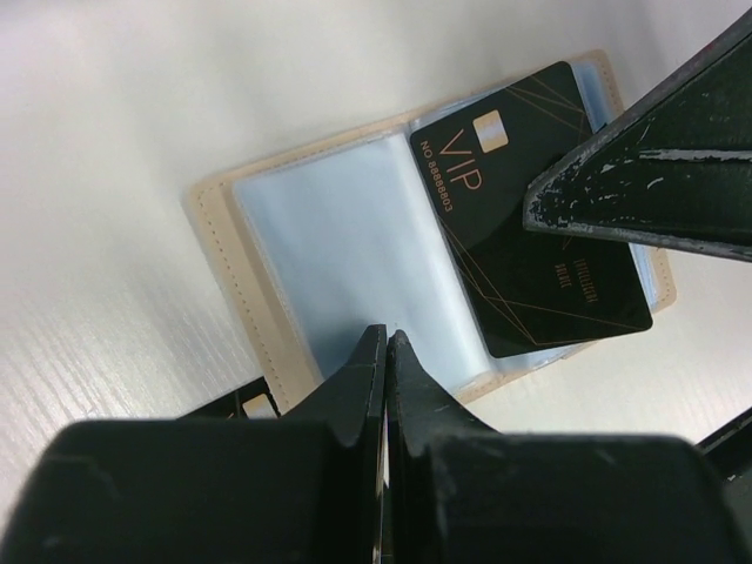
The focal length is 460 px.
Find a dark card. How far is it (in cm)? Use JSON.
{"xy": [542, 290], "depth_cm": 15.3}
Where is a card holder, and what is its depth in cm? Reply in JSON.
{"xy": [322, 237], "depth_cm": 15.6}
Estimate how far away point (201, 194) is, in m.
0.147
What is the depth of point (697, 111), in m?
0.110
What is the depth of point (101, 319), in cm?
14.3
